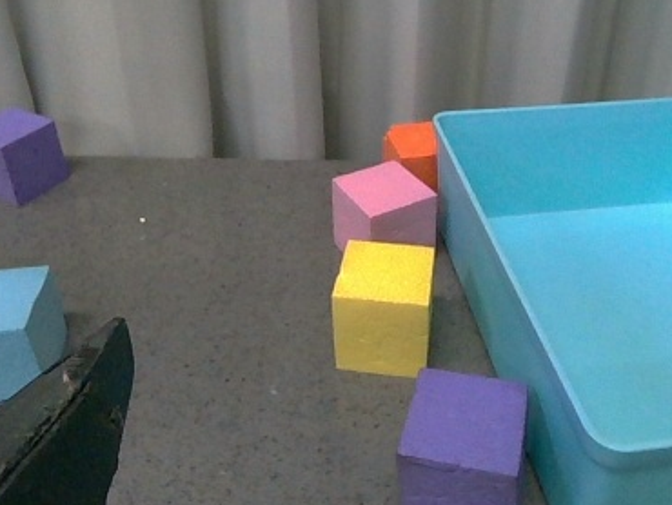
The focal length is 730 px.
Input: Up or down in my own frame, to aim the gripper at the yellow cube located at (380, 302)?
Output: down
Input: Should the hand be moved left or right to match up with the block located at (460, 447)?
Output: right
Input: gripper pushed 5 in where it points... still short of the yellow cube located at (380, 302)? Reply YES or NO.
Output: YES
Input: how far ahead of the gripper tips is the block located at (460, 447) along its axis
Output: 16 cm
